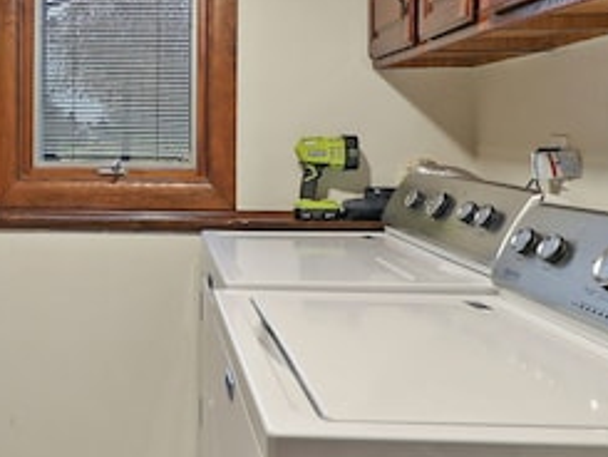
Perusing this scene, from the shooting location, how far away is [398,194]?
90.9 inches

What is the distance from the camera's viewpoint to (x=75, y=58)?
7.92 ft

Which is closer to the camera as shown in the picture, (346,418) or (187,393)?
(346,418)

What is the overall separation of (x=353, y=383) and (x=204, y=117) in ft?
5.33

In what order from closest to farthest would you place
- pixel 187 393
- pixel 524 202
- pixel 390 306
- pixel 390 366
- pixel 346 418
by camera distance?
pixel 346 418
pixel 390 366
pixel 390 306
pixel 524 202
pixel 187 393

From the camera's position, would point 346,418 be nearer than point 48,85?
Yes

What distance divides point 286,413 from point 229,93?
5.54ft

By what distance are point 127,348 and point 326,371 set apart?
1.43 meters

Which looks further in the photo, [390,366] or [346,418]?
[390,366]

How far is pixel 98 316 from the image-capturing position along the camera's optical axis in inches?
90.4

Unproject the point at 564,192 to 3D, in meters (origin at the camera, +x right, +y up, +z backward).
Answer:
(0.58, 0.09, -1.99)

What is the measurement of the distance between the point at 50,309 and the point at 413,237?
1062 millimetres

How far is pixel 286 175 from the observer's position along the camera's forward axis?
8.25 ft

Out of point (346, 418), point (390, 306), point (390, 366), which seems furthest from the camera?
point (390, 306)

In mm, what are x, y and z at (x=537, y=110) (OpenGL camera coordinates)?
(577, 312, -2158)

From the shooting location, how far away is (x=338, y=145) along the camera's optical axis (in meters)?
2.39

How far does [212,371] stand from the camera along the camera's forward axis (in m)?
1.57

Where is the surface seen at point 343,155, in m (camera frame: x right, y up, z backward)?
(0.11, 0.22, -2.40)

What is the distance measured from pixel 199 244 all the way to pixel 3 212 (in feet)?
2.07

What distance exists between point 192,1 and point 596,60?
119 centimetres

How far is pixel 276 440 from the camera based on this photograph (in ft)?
2.75

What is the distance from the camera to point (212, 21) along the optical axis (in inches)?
95.1

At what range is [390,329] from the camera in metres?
1.25
